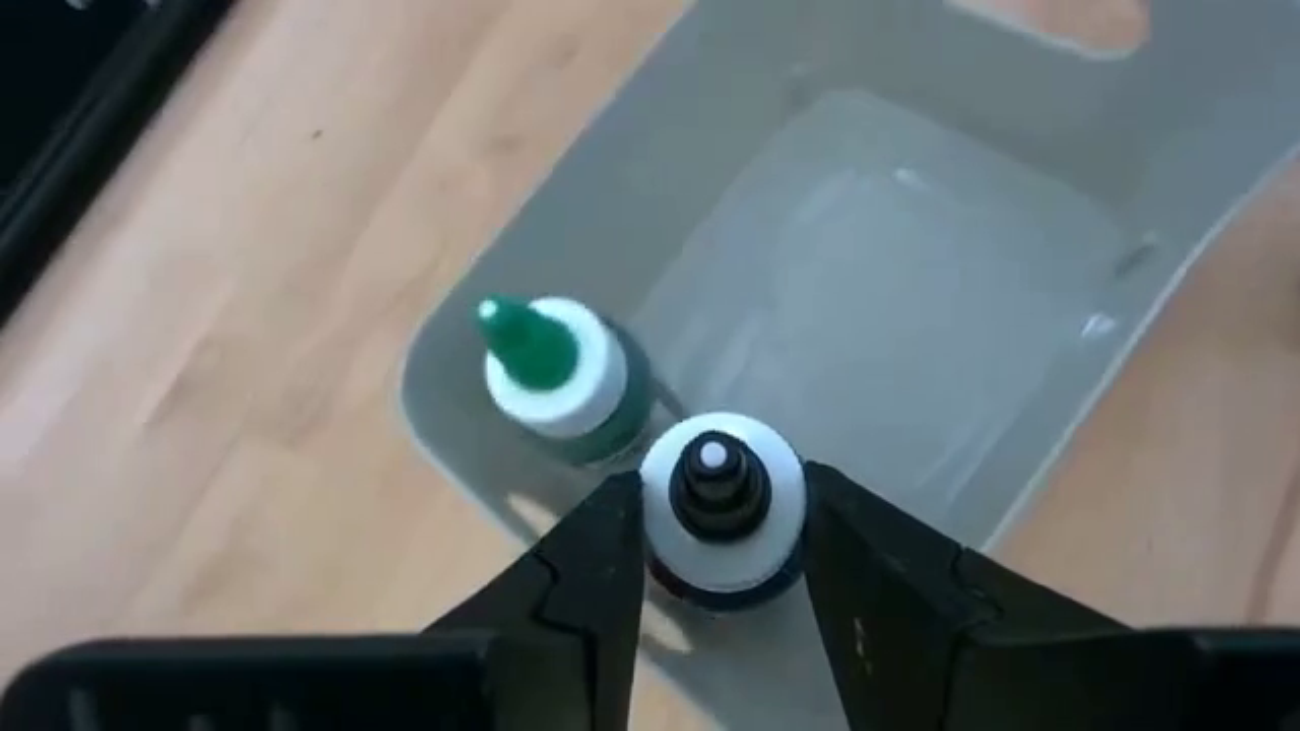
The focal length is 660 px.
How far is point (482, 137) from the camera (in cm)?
27.9
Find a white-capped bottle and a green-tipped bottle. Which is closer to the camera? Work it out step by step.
White-capped bottle: at (713, 488), depth ~ 9.2 cm
Green-tipped bottle: at (549, 376), depth ~ 12.4 cm
Depths: 9.2 < 12.4
Closer to the camera: white-capped bottle
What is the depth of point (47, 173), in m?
0.31
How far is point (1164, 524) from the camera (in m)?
0.18
